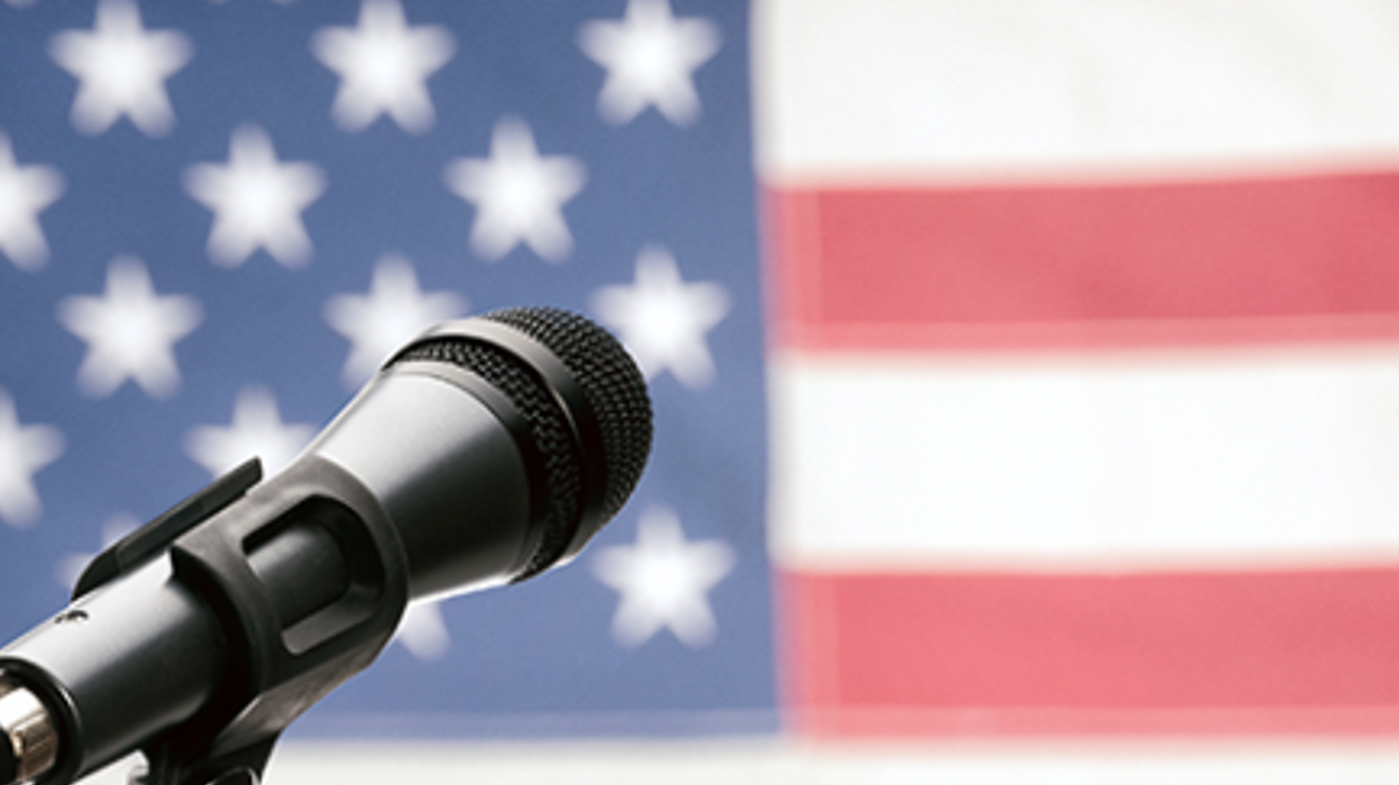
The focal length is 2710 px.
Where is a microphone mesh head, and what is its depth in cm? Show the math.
Pixel: (554, 418)
Endpoints: (502, 311), (615, 515)
Span in the image = √((615 - 502)² + (515 - 311)²) = 233 px
Actual span ≈ 5.8 cm
Depth = focal length × actual span / span in the image = 2710 × 5.8 / 233 = 67.5 cm
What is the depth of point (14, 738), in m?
0.549
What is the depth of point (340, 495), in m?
0.599
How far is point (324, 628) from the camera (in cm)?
59.9
